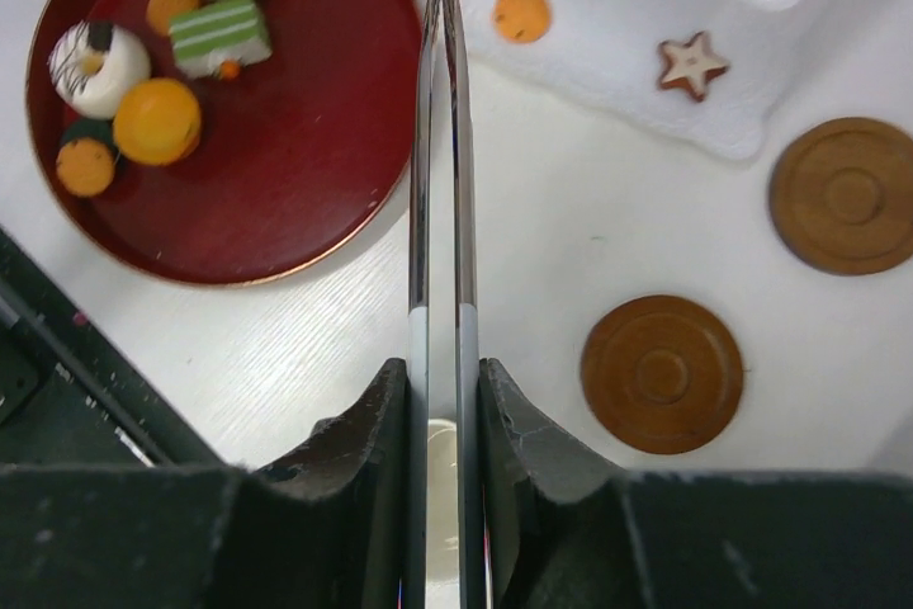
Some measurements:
Scanning this photo from bottom to top, which of the white iced donut near (99, 60) or the small chip cookie near (84, 157) do you reach last?
the white iced donut

If a curtain were drawn across the photo starting from the right edge, would the white iced donut near (99, 60) be hidden before the centre is?
no

